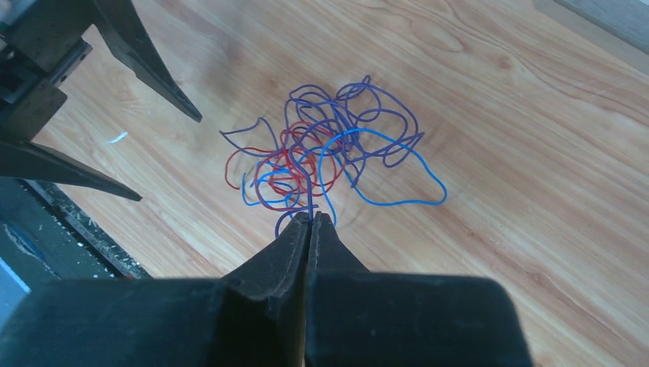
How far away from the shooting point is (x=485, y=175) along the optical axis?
0.809 ft

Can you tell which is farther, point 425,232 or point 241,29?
point 241,29

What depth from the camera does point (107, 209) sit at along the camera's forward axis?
38.3 cm

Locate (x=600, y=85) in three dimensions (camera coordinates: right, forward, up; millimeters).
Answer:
(186, 216, 64)

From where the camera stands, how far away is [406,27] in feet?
0.823

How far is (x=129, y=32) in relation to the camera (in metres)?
0.195

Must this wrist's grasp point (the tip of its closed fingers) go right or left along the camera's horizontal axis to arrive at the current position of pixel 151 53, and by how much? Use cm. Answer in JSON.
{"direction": "left", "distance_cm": 10.5}

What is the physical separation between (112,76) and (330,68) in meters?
0.247

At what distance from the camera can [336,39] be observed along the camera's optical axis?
0.270m

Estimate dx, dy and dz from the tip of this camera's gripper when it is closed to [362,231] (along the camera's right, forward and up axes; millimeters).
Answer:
(42, 135, -25)

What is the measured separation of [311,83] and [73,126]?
0.302m

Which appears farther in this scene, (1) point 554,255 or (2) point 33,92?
(1) point 554,255

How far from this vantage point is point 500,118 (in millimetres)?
238

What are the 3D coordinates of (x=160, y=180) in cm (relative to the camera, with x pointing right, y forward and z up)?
(-17.2, 35.0, 0.1)

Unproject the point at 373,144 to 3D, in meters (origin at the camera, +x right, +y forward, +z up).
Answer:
(0.043, 0.271, 0.031)

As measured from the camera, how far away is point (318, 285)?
0.033 metres

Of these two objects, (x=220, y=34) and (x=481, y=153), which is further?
(x=220, y=34)

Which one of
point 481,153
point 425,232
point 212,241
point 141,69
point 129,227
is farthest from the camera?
point 129,227

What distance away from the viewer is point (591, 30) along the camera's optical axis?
212 millimetres

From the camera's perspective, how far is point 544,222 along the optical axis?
0.781 ft

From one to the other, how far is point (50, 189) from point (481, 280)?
52.9 cm

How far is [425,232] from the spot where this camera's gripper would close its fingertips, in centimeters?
15.0

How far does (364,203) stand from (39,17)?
0.769ft

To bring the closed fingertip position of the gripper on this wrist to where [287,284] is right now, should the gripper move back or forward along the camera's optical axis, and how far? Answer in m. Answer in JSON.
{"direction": "back", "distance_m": 0.078}

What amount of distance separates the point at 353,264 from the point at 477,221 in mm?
202

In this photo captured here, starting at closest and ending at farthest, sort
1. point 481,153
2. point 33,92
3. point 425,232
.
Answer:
point 33,92 → point 481,153 → point 425,232

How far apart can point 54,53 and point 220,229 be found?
0.199m
